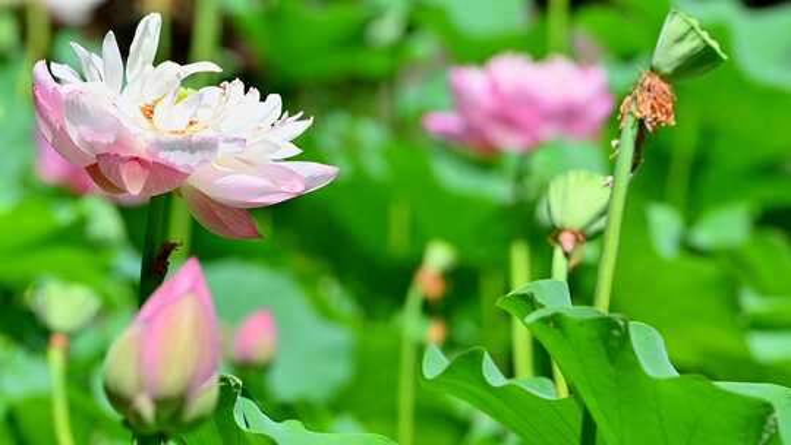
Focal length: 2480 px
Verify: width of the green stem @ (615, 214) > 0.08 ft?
no
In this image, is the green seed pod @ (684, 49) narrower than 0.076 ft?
no
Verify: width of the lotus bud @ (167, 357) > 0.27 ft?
no
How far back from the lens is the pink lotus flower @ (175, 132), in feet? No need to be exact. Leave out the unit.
5
